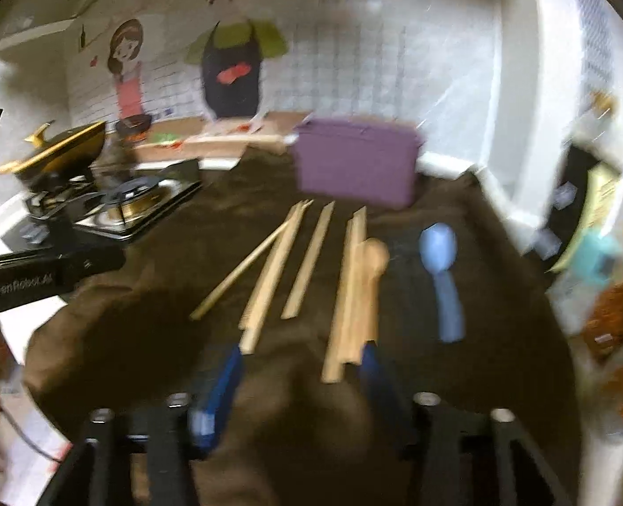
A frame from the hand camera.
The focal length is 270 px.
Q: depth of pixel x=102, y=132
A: It's about 20.4 inches away.
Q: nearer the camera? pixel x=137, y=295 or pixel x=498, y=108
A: Looks like pixel x=137, y=295.
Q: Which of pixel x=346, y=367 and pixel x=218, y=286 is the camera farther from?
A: The farther one is pixel x=218, y=286.
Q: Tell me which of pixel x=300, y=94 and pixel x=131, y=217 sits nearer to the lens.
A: Pixel x=131, y=217.
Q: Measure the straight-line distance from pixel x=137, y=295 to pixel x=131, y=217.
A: Roughly 8.3 inches in a straight line.
